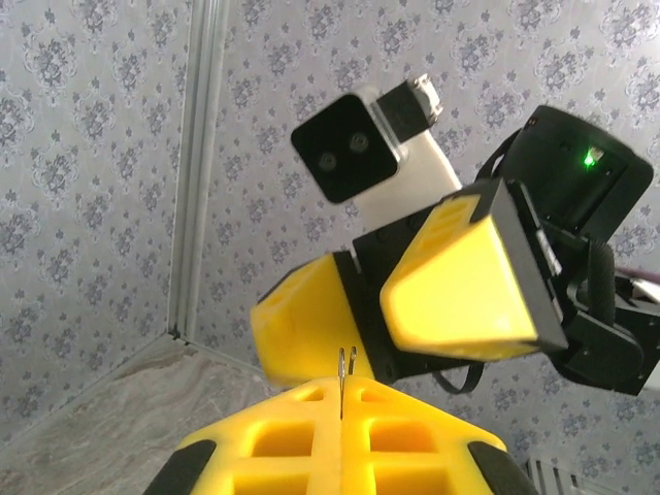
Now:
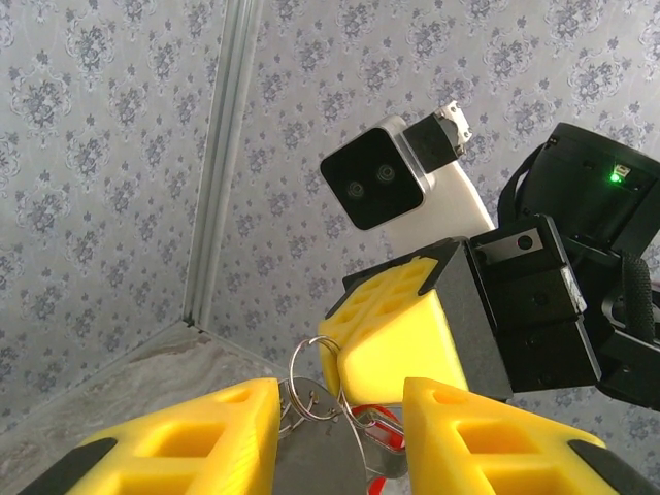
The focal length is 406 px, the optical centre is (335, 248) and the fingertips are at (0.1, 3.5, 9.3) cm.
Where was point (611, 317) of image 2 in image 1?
[575, 299]
